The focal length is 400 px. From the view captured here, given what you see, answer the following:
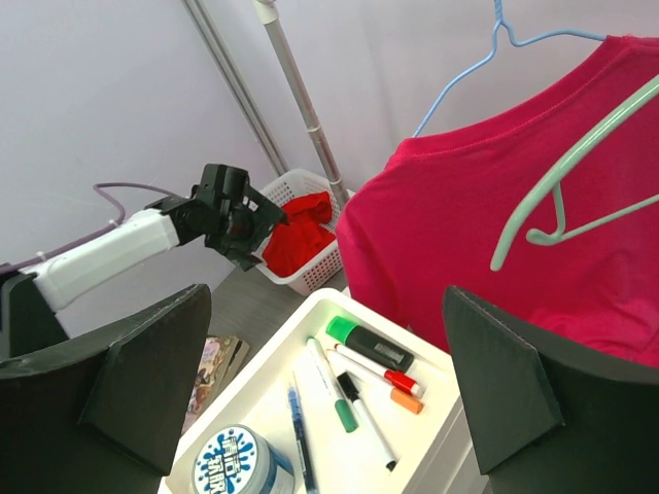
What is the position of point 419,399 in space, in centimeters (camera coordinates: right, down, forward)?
(8.4, 14.5, 37.9)

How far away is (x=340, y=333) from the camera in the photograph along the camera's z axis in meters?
0.451

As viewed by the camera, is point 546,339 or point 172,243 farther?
point 172,243

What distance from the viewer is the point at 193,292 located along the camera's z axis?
0.437ft

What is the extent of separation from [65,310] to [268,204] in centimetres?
45.2

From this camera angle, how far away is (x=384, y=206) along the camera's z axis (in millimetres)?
435

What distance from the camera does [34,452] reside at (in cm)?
6.4

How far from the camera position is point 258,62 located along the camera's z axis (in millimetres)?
885

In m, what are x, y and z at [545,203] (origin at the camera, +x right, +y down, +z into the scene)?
(0.239, -0.048, 0.447)

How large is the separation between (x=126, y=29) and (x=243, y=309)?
61.1cm

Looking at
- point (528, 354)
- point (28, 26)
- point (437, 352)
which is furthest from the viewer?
point (28, 26)

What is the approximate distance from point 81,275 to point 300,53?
1.916ft

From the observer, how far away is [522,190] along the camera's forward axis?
0.434m

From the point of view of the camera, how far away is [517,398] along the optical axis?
90 mm

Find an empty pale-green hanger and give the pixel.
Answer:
(545, 183)

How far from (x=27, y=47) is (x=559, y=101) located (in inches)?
31.24

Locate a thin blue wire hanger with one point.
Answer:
(451, 85)

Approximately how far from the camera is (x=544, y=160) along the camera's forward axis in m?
0.410

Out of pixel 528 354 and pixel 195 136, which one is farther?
pixel 195 136
